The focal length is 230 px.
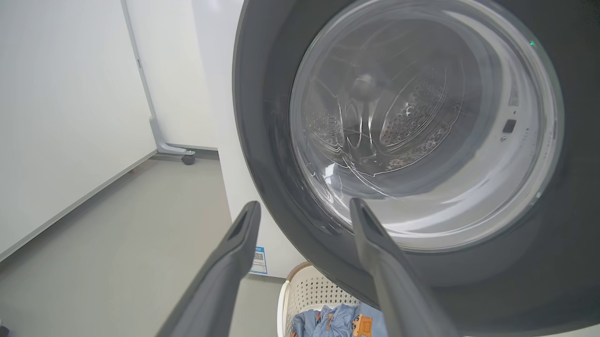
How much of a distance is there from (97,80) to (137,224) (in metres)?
0.557

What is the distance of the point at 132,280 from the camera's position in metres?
0.607

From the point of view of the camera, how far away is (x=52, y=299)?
1.783 ft

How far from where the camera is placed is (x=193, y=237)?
0.747 metres

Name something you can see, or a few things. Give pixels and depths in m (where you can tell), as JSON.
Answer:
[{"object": "wheeled frame leg", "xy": [174, 149], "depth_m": 1.172}, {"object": "basket", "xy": [290, 299], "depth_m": 0.475}, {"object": "door", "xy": [262, 140]}, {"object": "white wall panel", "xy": [65, 116], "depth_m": 0.734}]

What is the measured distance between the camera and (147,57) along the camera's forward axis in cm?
95.8

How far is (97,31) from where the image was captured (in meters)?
0.783

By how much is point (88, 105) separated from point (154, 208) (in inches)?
17.45

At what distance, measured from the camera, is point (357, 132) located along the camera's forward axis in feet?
1.401

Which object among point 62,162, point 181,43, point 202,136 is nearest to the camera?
point 62,162

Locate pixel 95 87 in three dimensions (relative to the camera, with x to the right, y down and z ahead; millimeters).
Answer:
(-754, -340, 817)

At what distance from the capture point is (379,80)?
0.380m

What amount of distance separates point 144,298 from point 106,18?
98.7 centimetres

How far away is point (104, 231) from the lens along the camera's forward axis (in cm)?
75.1

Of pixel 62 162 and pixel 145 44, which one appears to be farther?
pixel 145 44

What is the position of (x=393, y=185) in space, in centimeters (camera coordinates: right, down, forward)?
(17.7, 1.2, 43.4)

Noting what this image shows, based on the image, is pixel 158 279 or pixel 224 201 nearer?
pixel 158 279

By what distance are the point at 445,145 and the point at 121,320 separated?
786 millimetres
